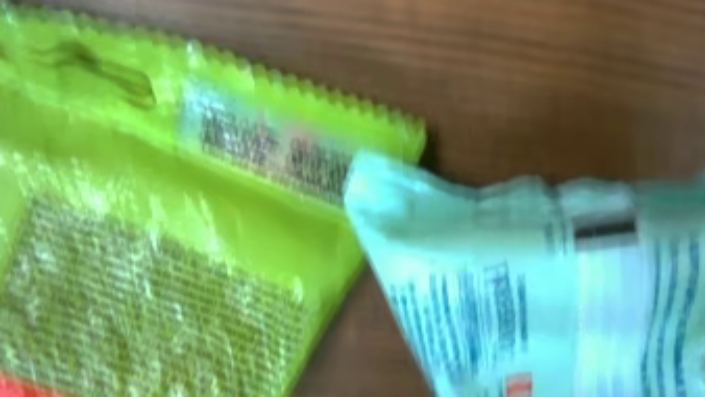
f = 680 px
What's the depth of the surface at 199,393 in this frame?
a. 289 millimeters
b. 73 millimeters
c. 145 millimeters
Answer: c
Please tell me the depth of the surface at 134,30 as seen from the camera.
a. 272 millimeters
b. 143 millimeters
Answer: b
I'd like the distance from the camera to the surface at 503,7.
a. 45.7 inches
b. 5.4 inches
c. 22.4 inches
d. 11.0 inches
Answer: b
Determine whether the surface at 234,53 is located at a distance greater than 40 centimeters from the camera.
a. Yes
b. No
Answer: b
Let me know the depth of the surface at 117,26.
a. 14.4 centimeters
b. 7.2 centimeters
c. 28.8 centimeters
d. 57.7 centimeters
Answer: a
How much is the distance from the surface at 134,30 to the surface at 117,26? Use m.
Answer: 0.004 meters
